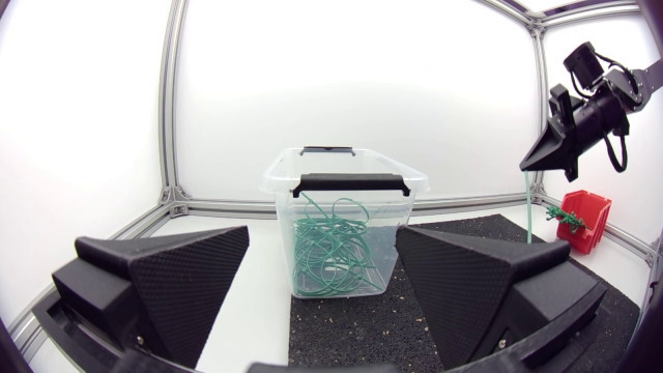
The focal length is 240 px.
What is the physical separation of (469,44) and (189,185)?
988 mm

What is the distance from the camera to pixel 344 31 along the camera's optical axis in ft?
1.822

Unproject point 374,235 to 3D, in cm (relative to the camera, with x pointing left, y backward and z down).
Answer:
(-6.0, -25.8, 7.7)

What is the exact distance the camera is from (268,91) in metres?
0.577

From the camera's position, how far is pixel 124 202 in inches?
15.24

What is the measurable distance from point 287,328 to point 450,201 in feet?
1.951

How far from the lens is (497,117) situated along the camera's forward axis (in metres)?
0.635

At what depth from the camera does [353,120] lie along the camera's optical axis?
1.994 ft

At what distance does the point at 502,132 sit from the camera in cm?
64.7

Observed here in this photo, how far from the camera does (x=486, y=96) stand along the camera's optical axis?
618mm

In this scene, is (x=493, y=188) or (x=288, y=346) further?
(x=493, y=188)

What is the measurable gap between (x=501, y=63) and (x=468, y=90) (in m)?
0.224

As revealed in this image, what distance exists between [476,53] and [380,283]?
0.752m

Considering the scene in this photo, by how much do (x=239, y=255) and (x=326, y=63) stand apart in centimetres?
57.9

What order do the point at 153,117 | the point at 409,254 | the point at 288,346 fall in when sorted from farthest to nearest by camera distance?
the point at 153,117 > the point at 288,346 > the point at 409,254

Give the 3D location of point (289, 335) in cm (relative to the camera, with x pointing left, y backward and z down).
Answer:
(3.7, -22.0, 19.1)

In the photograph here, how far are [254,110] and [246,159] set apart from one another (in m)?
0.132

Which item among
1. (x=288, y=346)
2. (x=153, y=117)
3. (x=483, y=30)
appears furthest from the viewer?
(x=483, y=30)

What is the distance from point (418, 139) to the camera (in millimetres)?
630

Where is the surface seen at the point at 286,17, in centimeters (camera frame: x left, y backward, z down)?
(9.6, -53.6, -41.2)

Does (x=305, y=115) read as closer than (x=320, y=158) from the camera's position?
No

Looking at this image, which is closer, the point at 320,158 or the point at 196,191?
the point at 320,158

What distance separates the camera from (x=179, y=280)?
0.050 meters
